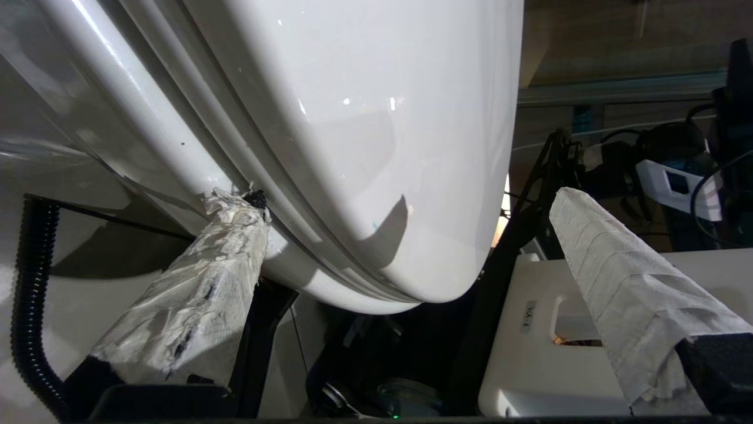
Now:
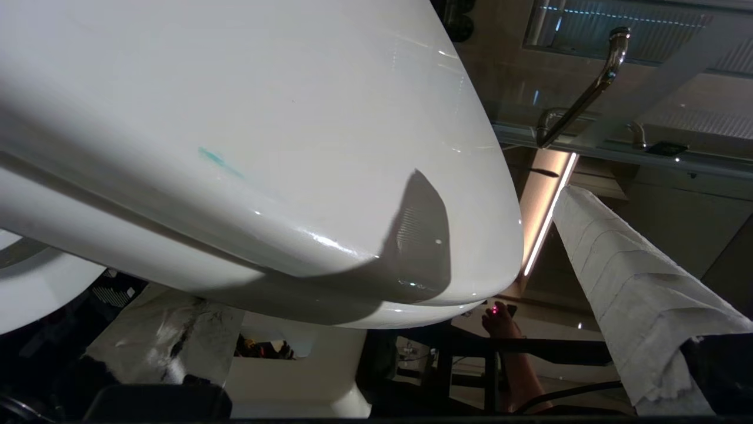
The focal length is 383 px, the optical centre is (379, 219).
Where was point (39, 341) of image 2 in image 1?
[352, 324]
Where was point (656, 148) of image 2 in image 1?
out of view
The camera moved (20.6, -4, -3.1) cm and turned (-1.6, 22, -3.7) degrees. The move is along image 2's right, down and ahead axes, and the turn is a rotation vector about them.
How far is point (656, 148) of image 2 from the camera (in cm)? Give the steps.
Match in image 1: out of view, so can't triangulate
Depth ~ 98.5 cm
